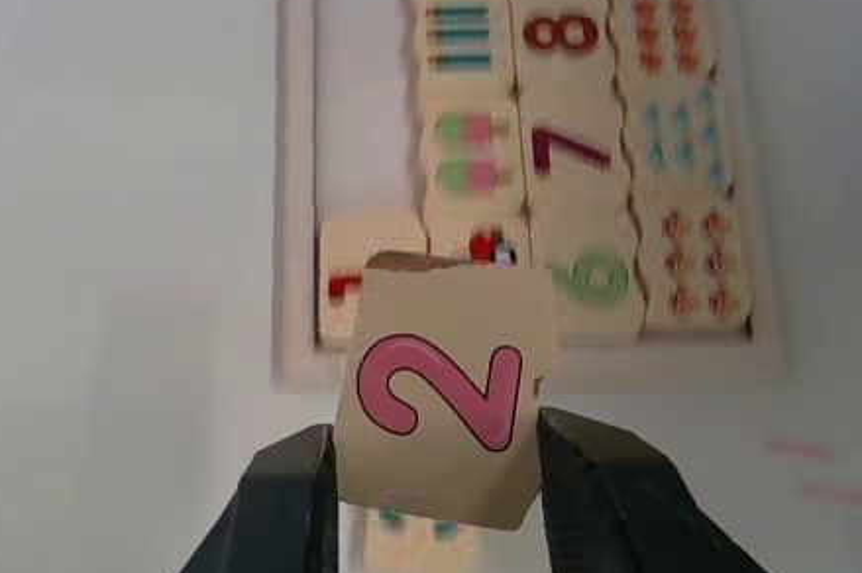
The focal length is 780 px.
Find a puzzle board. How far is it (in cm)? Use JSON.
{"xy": [513, 89], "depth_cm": 21.5}
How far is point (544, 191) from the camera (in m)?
0.208
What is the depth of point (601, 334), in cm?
20.0
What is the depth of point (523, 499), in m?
0.100
